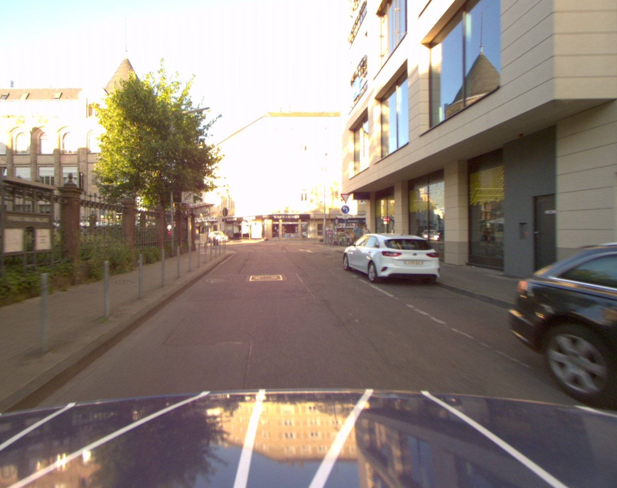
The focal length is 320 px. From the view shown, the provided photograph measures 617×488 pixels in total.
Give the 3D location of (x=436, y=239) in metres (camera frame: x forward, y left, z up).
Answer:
(40.82, -14.89, 0.65)

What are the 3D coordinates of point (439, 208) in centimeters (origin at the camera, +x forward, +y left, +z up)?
(1434, -537, 152)

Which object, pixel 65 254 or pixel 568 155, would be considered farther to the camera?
pixel 568 155

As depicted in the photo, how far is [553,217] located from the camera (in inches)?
348

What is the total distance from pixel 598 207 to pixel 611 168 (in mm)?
793

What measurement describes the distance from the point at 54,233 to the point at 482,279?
38.4 ft

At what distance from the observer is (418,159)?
12312 mm

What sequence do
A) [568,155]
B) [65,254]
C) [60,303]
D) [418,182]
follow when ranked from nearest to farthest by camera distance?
[60,303] < [65,254] < [568,155] < [418,182]

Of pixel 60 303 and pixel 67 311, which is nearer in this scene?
pixel 67 311

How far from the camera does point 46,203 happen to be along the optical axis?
6.24 m

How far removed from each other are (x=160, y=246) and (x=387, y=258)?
1013 cm

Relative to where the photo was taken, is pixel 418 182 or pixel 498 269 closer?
pixel 498 269

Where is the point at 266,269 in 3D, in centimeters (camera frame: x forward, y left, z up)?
(1328, 188, -104)

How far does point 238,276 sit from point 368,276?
4520 millimetres

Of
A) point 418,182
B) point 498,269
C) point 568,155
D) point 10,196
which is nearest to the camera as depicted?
point 10,196

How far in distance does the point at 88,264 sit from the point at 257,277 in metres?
5.32

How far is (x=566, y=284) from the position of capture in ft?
11.9

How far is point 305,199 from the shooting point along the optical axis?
45167 millimetres

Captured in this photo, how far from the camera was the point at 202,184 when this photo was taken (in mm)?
17583

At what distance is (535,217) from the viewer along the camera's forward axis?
931 cm

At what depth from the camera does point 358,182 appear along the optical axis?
65.3 ft

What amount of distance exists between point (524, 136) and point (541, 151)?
1.87ft

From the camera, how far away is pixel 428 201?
15.3 meters
